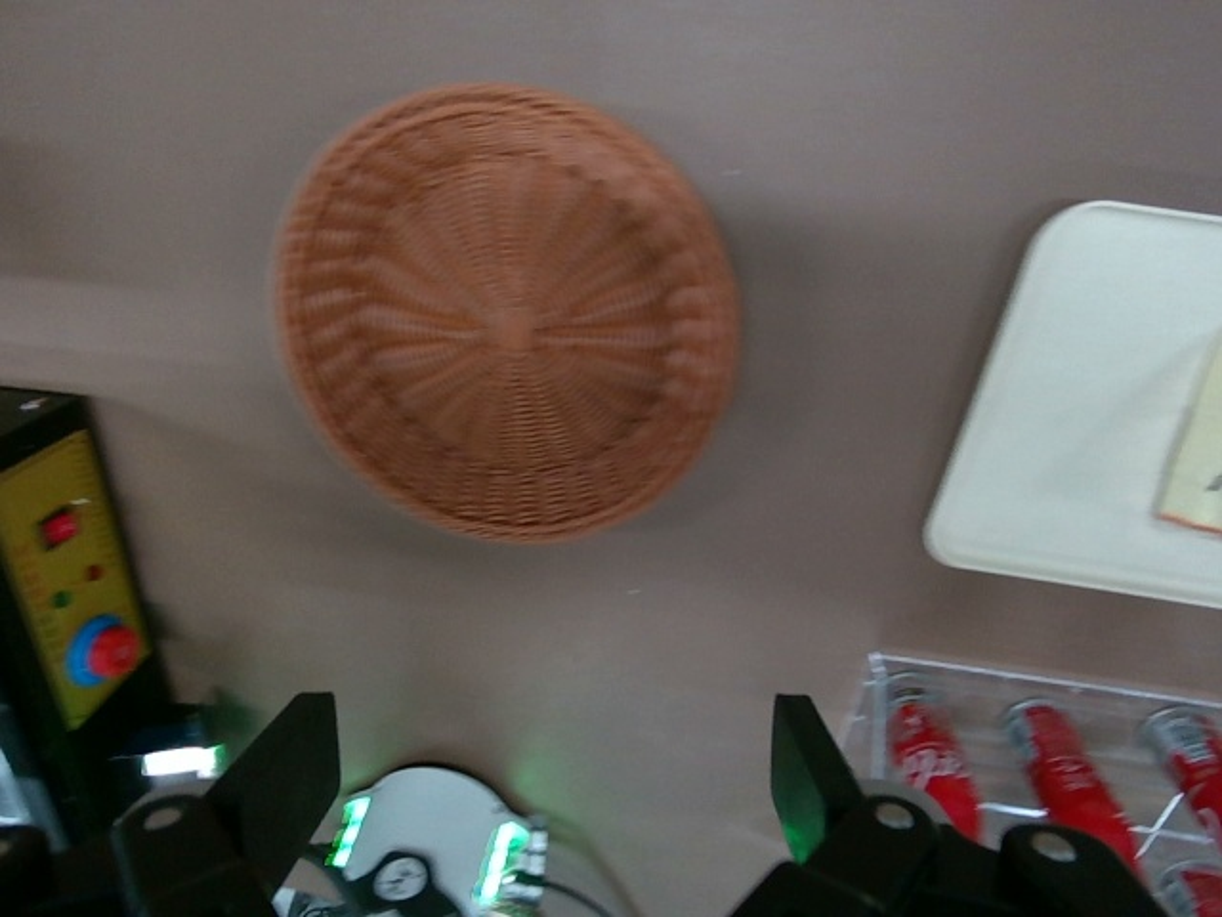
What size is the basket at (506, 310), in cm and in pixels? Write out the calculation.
True size ≈ 28.9 cm
Edges: (296, 197), (713, 425)
Apparent size = √((713 − 296)² + (425 − 197)²) = 475 px
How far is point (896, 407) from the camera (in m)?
0.515
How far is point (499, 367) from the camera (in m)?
0.520
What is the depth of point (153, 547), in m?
0.643
